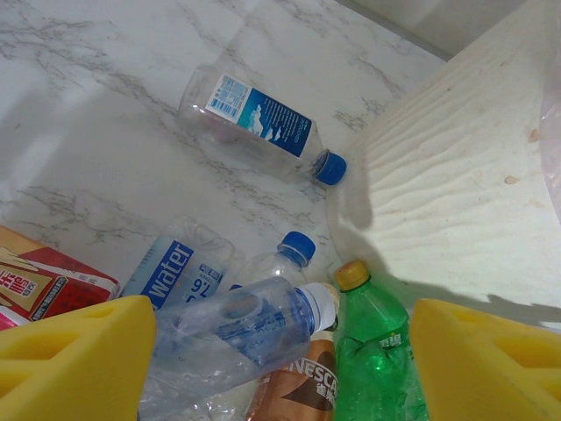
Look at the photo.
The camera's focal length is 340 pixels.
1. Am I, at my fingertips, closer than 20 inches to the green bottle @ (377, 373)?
yes
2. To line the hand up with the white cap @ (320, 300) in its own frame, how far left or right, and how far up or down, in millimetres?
right 25 millimetres, down 94 millimetres
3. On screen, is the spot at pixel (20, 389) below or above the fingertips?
below
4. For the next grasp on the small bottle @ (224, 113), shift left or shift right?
left
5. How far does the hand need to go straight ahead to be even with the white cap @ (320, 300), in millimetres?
102 millimetres
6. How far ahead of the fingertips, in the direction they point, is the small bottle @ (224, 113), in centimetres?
21 centimetres
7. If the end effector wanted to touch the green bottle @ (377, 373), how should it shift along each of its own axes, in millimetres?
right 70 millimetres, down 157 millimetres, forward 93 millimetres
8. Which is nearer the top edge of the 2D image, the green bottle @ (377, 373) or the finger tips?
the finger tips
